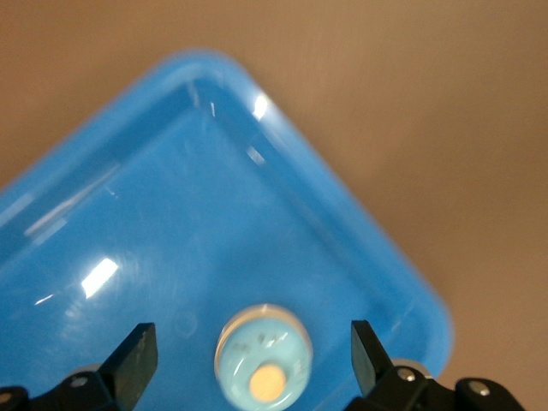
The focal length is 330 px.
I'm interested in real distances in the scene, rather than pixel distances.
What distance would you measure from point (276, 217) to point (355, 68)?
0.126m

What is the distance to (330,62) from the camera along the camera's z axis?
9.61 inches

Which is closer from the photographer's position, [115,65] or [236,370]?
[236,370]

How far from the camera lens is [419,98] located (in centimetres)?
25.1

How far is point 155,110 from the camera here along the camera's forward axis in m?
0.202

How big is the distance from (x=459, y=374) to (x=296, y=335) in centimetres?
15.0

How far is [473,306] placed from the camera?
0.255 metres

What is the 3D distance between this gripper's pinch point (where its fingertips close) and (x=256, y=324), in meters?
0.038

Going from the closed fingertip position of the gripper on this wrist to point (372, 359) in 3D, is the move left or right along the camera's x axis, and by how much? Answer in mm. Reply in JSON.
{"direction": "right", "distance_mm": 45}

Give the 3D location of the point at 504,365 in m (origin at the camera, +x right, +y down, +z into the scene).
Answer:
(0.180, 0.124, 0.258)

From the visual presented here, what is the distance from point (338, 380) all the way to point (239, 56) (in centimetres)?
24.3

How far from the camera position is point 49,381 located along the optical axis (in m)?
0.213

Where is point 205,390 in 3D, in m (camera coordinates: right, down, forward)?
(-0.049, 0.126, 0.226)

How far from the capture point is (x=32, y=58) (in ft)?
0.723

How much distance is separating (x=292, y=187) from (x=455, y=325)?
0.167 metres

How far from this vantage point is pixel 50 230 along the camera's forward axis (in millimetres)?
214

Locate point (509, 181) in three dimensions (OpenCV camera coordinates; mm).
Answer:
(185, -20, 259)

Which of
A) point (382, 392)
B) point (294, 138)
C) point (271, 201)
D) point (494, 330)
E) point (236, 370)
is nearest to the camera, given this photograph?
point (382, 392)

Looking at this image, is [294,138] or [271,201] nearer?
[294,138]

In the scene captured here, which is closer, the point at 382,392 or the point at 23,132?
the point at 382,392

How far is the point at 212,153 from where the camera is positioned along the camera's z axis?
0.756 feet

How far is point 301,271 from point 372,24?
0.192 m

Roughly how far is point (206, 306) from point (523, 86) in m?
0.296

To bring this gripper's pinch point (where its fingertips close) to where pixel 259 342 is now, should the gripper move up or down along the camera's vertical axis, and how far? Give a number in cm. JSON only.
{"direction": "down", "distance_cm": 1.9}

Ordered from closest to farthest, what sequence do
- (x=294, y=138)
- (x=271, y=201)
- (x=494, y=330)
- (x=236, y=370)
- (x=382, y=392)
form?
(x=382, y=392), (x=236, y=370), (x=294, y=138), (x=271, y=201), (x=494, y=330)

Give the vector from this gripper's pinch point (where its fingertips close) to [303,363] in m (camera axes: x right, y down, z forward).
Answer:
(0.027, 0.033, 0.031)

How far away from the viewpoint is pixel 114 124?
0.191 metres
